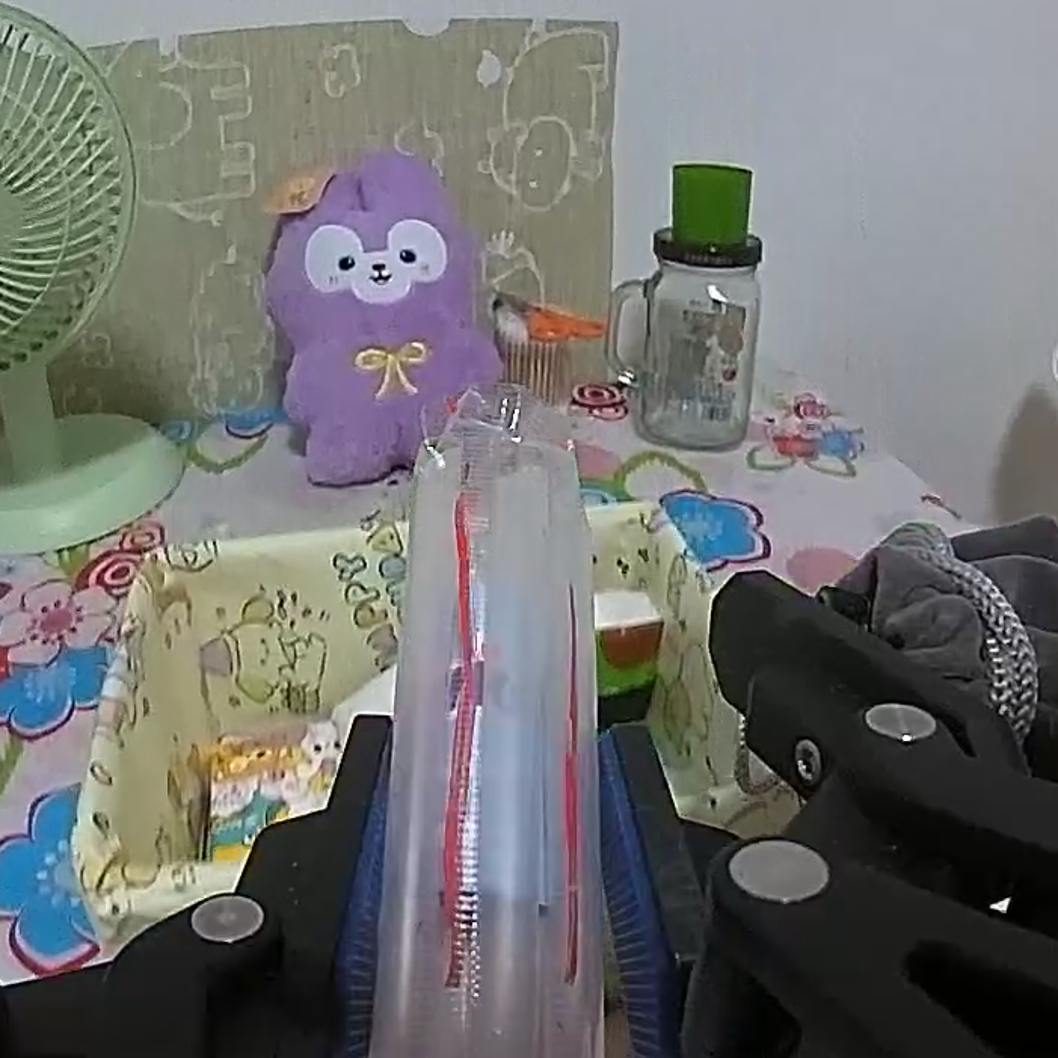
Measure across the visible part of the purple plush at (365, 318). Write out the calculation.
Real span: about 13.0 cm
Edge pixels: (282, 335), (479, 295)
Apparent span = sqrt((479 - 282)^2 + (335 - 295)^2) = 201 px
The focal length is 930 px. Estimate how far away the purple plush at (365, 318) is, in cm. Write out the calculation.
Distance from the camera = focal length * real span / apparent span = 930 * 13.0 / 201 = 60.1 cm
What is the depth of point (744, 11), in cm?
62.0
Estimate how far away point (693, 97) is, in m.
0.647
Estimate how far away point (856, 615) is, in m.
0.116
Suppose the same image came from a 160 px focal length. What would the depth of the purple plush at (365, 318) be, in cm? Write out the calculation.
Distance from the camera = focal length * real span / apparent span = 160 * 13.0 / 201 = 10.3 cm
